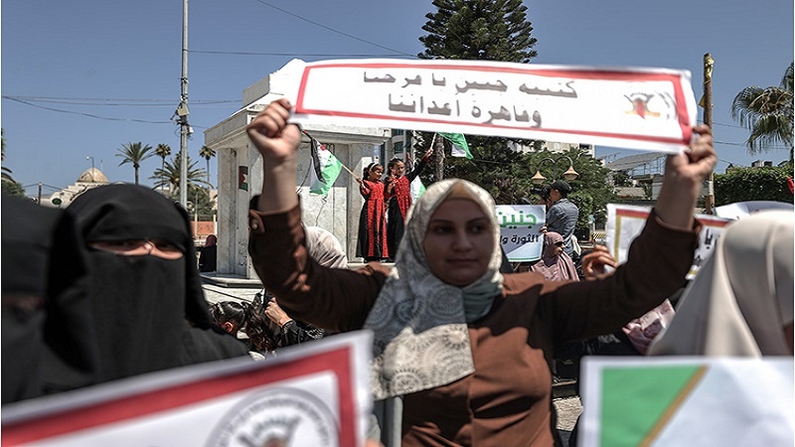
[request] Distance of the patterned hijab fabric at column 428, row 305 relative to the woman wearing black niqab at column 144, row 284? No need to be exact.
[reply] Estimated: 0.6 m.
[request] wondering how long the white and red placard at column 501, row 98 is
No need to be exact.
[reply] 0.9 m end to end.
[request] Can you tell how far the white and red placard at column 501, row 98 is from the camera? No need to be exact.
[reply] Around 1.8 m.
